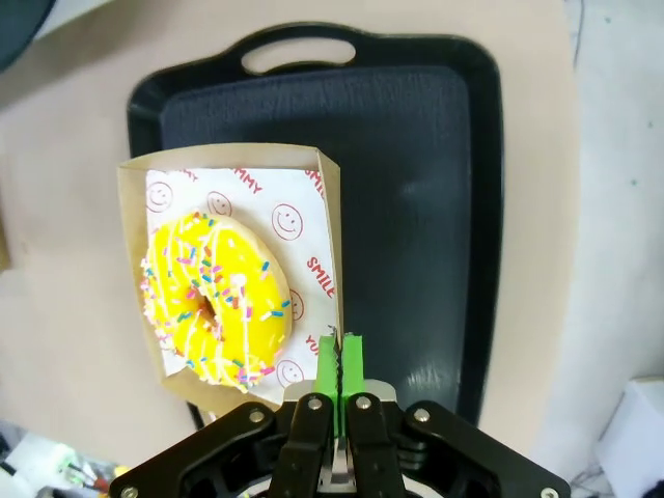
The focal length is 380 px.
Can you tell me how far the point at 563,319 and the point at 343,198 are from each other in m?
0.23

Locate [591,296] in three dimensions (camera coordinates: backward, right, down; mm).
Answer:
(-1165, 963, 144)

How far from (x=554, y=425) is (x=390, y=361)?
5.140 ft

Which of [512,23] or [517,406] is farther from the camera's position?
[517,406]

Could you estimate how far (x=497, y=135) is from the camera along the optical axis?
0.781 feet

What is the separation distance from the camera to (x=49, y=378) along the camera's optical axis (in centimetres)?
41.6

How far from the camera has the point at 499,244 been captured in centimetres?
26.0

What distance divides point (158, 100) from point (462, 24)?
0.820ft

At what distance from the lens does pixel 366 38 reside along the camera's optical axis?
22.8cm

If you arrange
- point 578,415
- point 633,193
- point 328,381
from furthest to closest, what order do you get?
point 578,415 > point 633,193 > point 328,381

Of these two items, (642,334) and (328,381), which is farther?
(642,334)

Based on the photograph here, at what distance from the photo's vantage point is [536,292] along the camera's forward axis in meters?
0.30

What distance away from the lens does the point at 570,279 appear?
292mm

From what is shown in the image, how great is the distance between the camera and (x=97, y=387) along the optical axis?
15.80 inches

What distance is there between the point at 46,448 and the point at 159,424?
22.57 inches

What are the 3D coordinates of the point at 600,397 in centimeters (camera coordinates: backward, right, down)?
(-130.8, 120.4, 63.2)

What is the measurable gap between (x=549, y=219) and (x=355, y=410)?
262mm

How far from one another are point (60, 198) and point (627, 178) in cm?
150.7

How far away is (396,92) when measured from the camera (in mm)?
258

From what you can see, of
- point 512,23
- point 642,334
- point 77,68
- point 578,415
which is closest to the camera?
point 512,23

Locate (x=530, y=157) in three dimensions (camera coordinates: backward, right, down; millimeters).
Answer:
(-264, 157, -80)

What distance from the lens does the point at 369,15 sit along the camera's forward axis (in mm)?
243

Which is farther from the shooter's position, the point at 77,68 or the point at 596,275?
the point at 596,275
